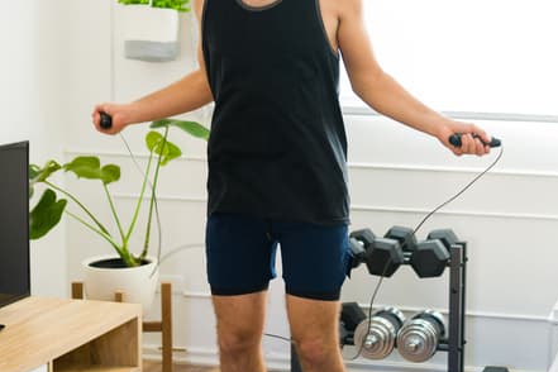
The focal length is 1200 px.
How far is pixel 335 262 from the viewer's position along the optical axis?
293cm

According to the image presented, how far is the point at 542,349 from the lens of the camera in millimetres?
4369

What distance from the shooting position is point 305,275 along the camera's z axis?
2941 millimetres

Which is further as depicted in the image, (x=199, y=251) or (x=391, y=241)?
(x=199, y=251)

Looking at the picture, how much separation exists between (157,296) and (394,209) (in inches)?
43.2

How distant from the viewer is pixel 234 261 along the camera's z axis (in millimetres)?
2979

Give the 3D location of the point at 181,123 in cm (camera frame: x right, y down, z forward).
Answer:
(-34, -22, 424)

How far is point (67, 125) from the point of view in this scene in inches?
191

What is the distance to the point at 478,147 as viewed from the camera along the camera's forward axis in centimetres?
280

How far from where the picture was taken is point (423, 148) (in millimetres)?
4436

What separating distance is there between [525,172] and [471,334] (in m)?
0.65

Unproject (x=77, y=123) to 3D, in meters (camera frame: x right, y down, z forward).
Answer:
(-0.79, -0.25, 4.84)

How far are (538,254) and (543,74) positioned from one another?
66cm

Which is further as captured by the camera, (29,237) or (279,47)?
(29,237)

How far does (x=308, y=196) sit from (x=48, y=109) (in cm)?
212

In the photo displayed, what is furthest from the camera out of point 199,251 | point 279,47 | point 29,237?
point 199,251

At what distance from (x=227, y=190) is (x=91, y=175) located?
4.39ft

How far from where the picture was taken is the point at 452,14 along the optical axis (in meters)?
4.35

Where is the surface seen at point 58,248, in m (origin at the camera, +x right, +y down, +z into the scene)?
(-0.87, 0.25, 4.87)

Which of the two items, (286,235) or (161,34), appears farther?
(161,34)

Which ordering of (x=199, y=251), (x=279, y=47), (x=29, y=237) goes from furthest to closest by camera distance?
(x=199, y=251)
(x=29, y=237)
(x=279, y=47)

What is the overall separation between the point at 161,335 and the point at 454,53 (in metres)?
1.60

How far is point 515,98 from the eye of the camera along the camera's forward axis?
431cm
